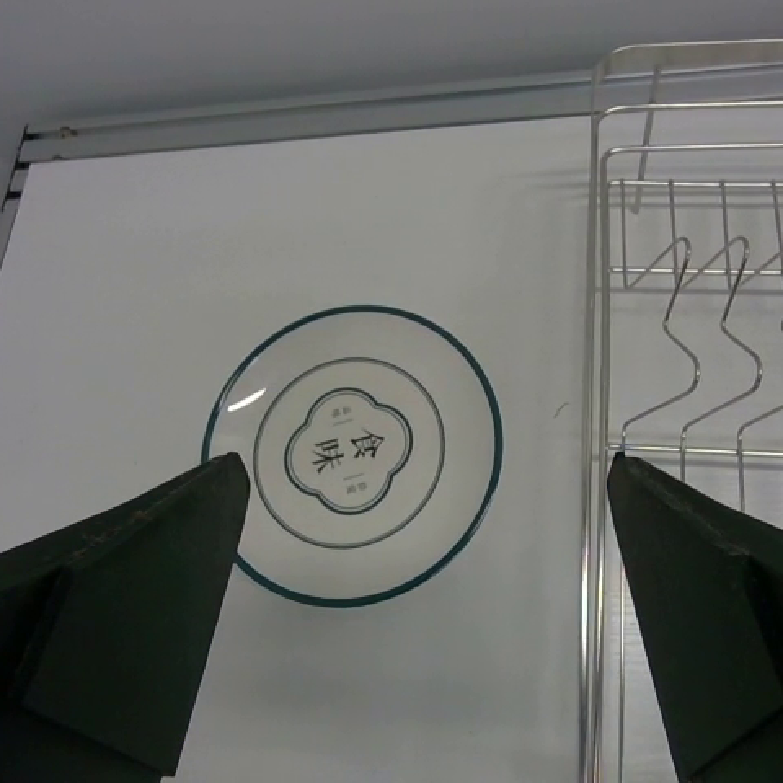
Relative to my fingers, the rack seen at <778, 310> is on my right.
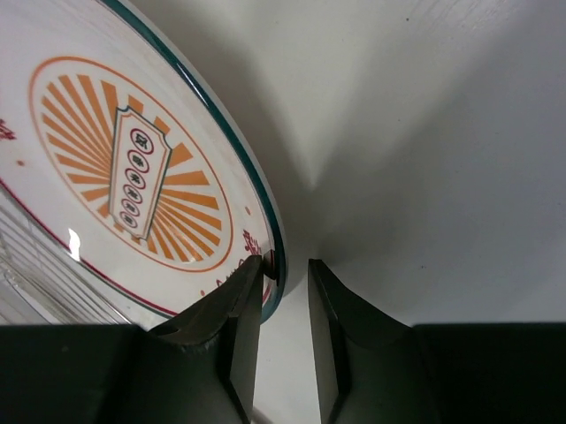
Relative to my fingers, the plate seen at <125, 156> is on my left.
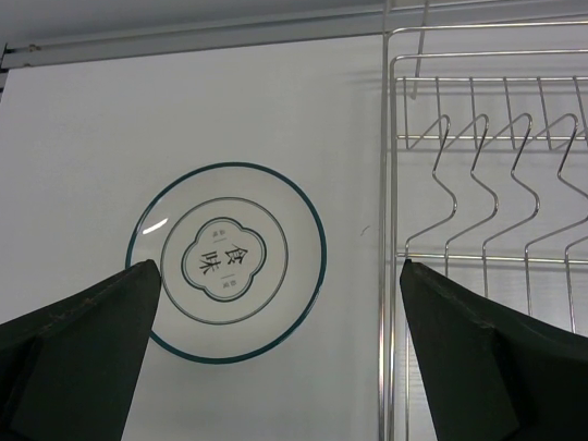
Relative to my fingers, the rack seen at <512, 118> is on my right.
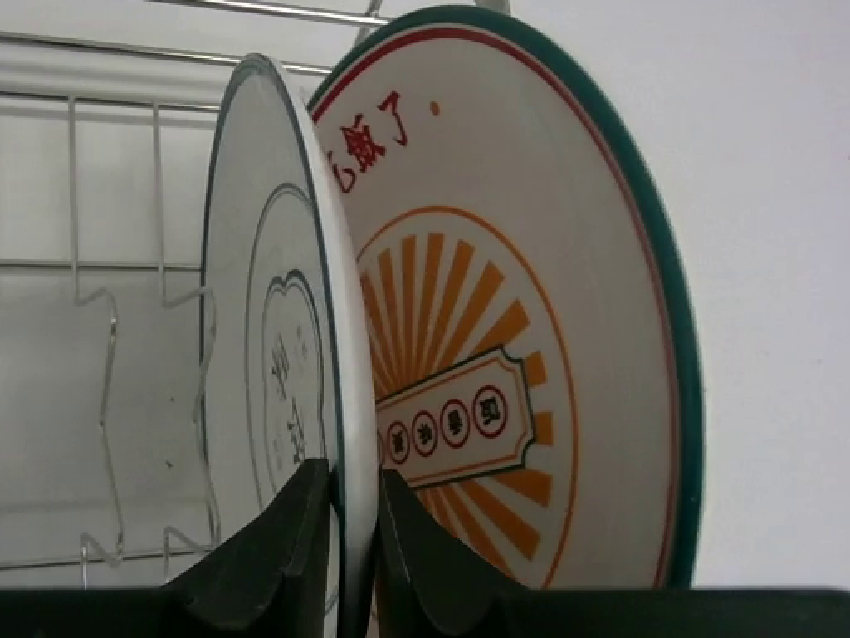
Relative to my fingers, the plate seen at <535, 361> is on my right.
